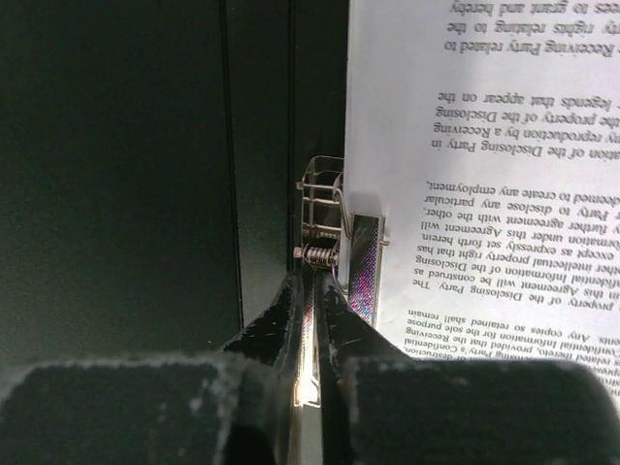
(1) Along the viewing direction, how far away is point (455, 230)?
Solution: 13.6 cm.
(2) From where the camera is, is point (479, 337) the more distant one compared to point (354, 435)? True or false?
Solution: True.
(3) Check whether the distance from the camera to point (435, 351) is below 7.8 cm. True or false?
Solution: False.
